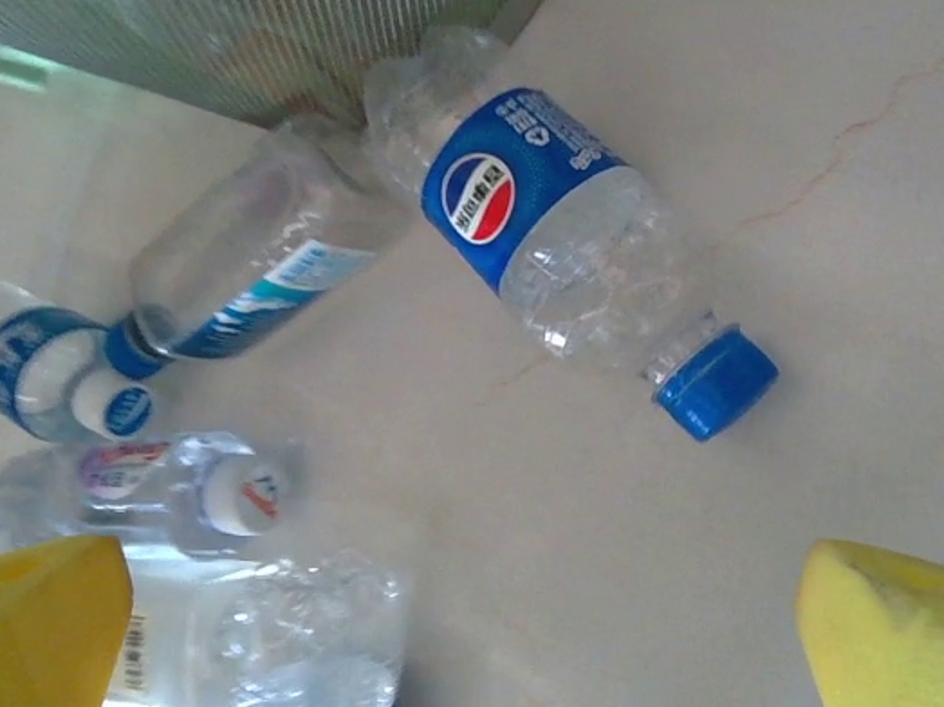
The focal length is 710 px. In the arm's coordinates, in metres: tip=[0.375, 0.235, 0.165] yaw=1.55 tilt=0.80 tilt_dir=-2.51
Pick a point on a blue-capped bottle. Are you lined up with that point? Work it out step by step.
Blue-capped bottle: pixel (573, 228)
Going straight down, the gripper lands at: (715, 485)
Offset right in the image ≈ -0.023 m
Offset up in the image ≈ 0.072 m
Image right, in the arm's axes = (cos(yaw), sin(yaw)) = (cos(1.55), sin(1.55)) = (0.021, 1.000)
Image up, in the arm's axes = (-sin(yaw), cos(yaw)) = (-1.000, 0.021)
Move = offset right * image right + offset up * image up = -0.023 * (0.021, 1.000) + 0.072 * (-1.000, 0.021) = (-0.072, -0.021) m
New position = tip + move = (0.375, 0.235) + (-0.072, -0.021) = (0.303, 0.214) m
Length of the move = sqrt((-0.072)^2 + (-0.021)^2) = 0.075 m
Lined up (within 0.02 m)? 0.075 >= 0.02, so no
